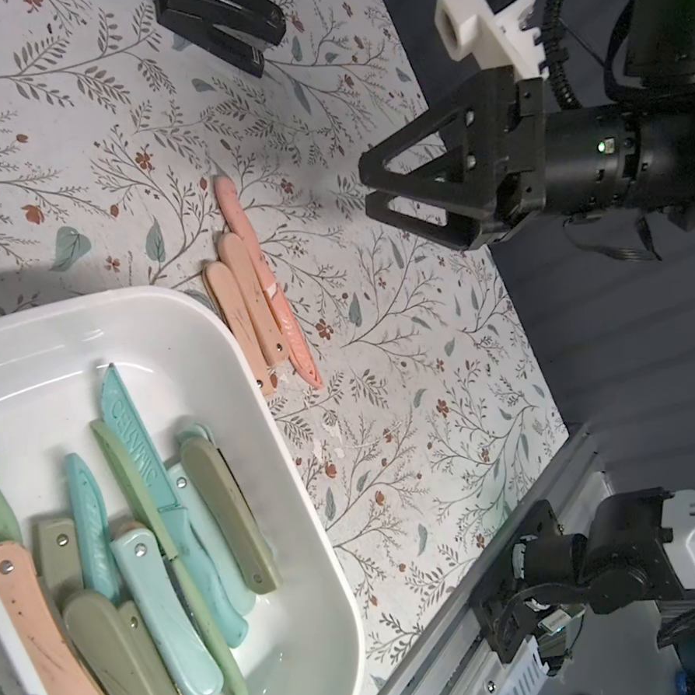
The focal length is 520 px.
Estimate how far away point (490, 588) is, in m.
0.507
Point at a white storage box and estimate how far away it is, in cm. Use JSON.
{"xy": [8, 385], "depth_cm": 26.9}
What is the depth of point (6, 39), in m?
0.325
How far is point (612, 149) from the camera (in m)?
0.294
